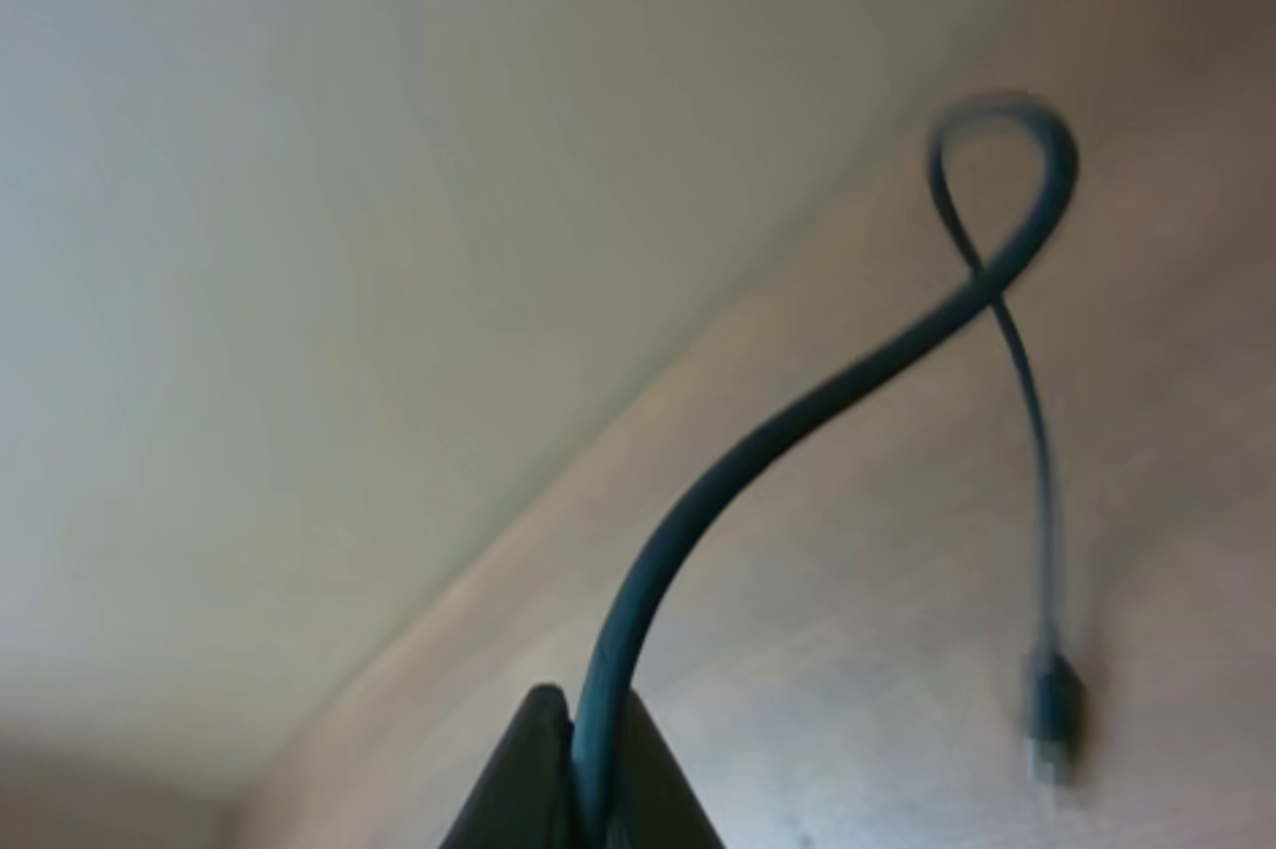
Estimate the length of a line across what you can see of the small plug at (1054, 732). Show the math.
True size ≈ 3.9 cm
Endpoints: (1052, 782), (1059, 653)
Size in the image = sqrt((1059 - 1052)^2 + (782 - 653)^2) = 129 px
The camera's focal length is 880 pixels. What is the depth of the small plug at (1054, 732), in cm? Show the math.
Depth = focal length * true size / size in the image = 880 * 3.9 / 129 = 26.6 cm
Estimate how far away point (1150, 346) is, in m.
0.296
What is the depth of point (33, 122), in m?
0.499
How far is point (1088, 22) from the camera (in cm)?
38.6
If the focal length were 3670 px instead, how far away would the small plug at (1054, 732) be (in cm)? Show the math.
Depth = focal length * true size / size in the image = 3670 * 3.9 / 129 = 111.0 cm
